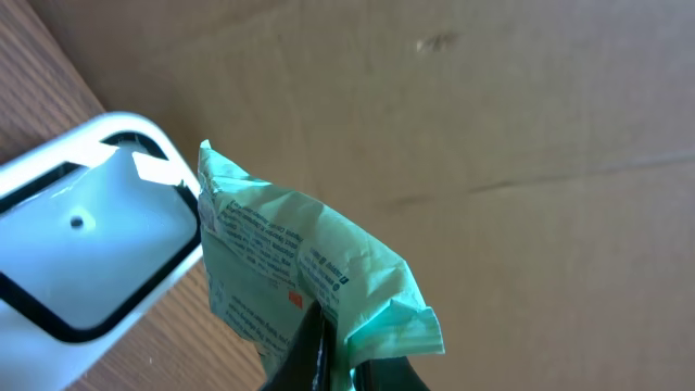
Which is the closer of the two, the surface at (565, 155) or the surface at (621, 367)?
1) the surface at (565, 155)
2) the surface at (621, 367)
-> 1) the surface at (565, 155)
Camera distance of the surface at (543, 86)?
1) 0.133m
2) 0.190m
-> 2) 0.190m
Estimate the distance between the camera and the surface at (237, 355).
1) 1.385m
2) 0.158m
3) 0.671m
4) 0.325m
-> 4) 0.325m
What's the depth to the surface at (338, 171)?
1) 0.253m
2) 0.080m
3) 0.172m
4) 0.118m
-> 1) 0.253m
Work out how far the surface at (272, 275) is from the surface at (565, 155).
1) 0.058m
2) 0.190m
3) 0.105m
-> 2) 0.190m
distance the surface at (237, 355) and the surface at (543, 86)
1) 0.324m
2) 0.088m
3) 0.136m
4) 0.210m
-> 1) 0.324m
